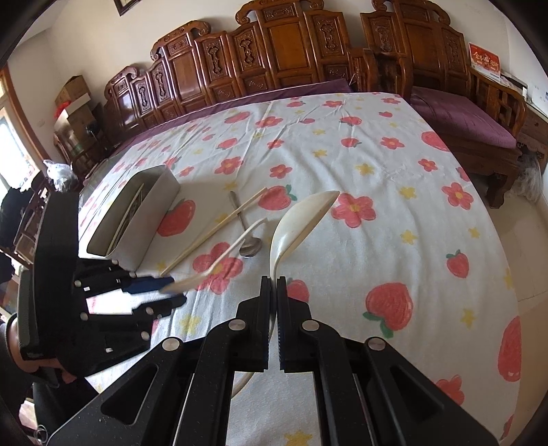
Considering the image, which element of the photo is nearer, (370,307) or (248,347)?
(248,347)

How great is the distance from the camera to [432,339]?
0.428ft

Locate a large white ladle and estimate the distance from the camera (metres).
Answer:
(302, 223), 0.120 metres

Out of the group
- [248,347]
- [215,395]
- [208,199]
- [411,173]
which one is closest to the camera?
[215,395]

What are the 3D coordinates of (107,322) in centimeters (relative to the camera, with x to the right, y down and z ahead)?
(-12.6, 7.3, 10.9)

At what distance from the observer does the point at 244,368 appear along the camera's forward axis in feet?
0.21

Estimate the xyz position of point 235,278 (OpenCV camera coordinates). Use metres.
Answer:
(-0.042, 0.062, 0.227)

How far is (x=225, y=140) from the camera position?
1.540 feet

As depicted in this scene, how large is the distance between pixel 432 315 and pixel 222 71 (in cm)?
147.2

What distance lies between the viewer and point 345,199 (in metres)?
0.26

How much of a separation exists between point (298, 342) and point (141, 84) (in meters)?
1.91

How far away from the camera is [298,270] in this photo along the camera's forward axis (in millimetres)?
216

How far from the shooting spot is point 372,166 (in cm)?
29.0

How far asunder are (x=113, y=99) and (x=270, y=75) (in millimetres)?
1474

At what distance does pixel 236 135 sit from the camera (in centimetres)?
46.8

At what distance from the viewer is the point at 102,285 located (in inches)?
5.69

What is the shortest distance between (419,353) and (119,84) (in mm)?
2230

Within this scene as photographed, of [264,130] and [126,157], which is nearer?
[264,130]
